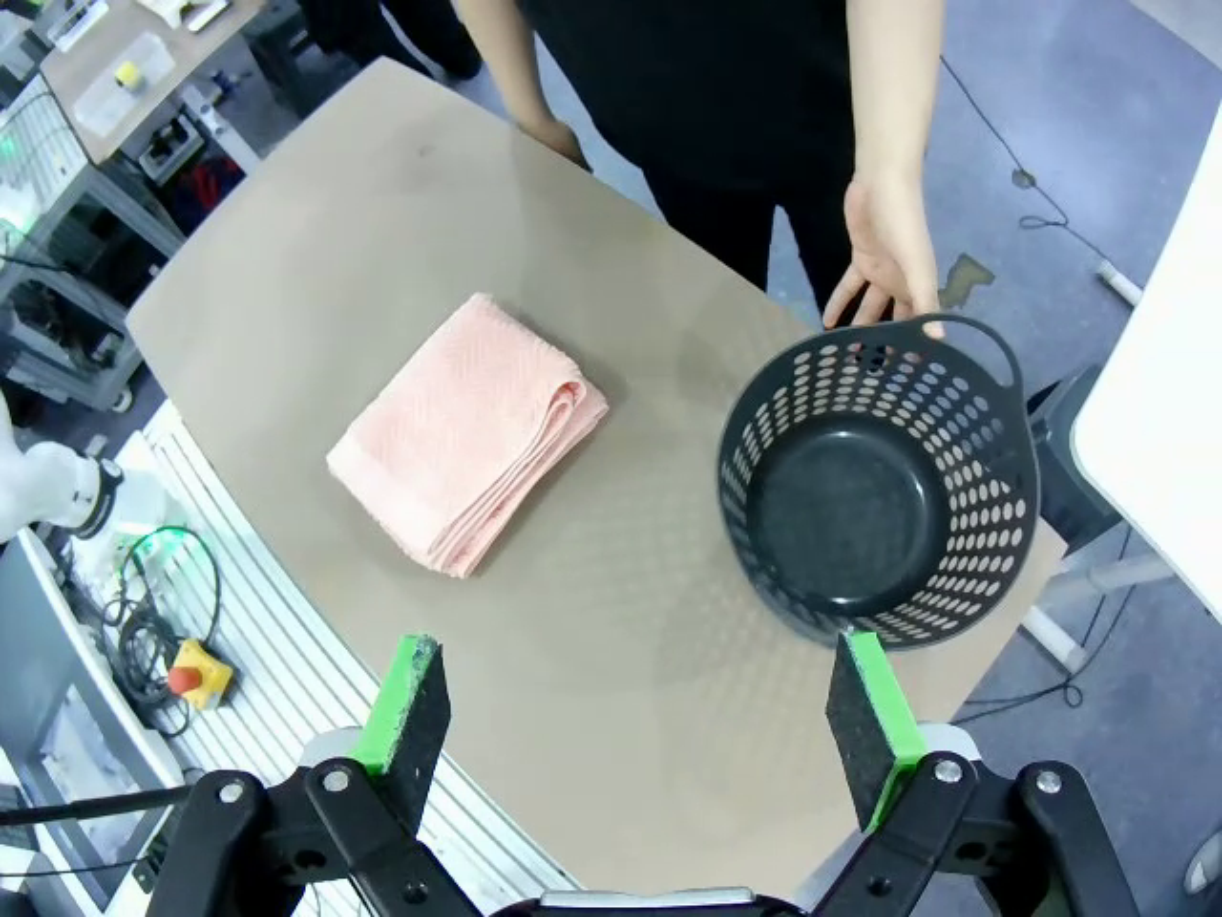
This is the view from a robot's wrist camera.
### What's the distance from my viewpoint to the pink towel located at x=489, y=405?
69.3 centimetres

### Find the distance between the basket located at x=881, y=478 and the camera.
66.9 centimetres

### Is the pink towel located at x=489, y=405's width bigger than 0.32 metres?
nope

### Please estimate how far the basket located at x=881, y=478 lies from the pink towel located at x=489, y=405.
40.5 centimetres

